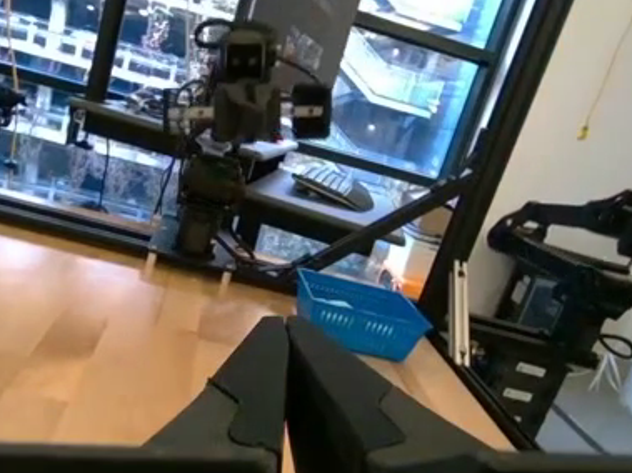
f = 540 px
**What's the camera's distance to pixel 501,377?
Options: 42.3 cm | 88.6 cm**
88.6 cm

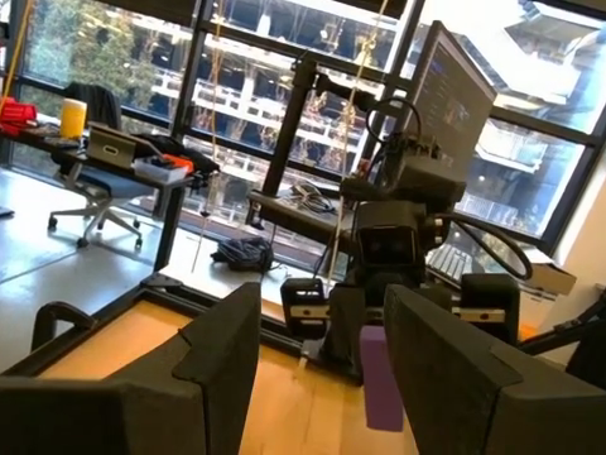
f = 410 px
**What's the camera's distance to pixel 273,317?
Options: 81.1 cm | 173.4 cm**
81.1 cm

